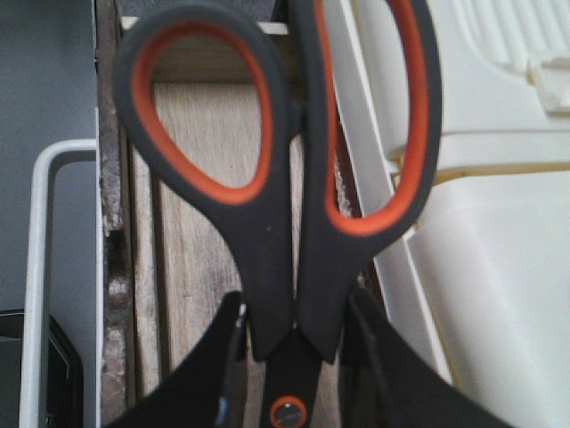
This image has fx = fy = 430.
| depth of pixel column 454, row 89 (mm) | 167 |
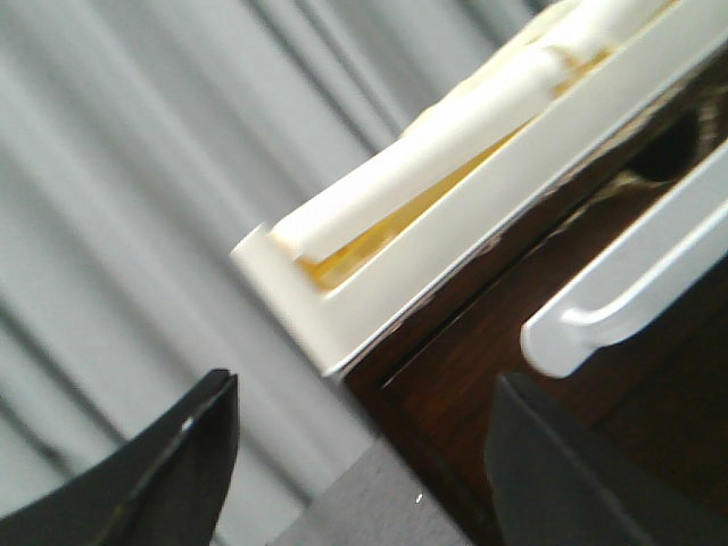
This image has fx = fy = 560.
| depth of pixel column 286, row 120 (mm) | 767 |
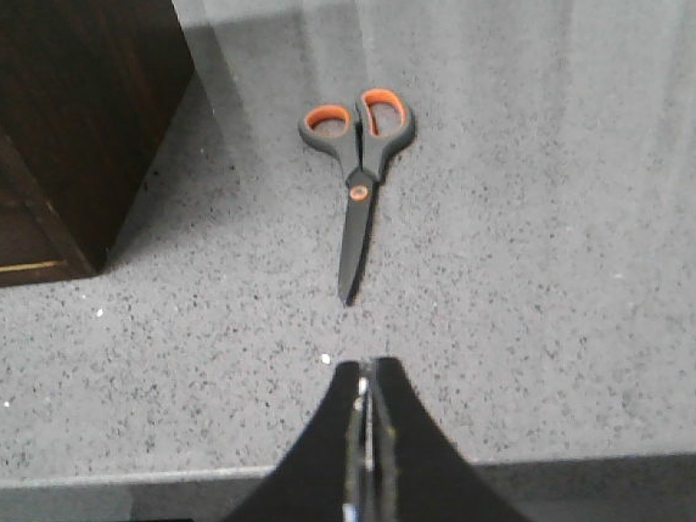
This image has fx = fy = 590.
| depth of pixel column 574, row 99 (mm) | 397 |
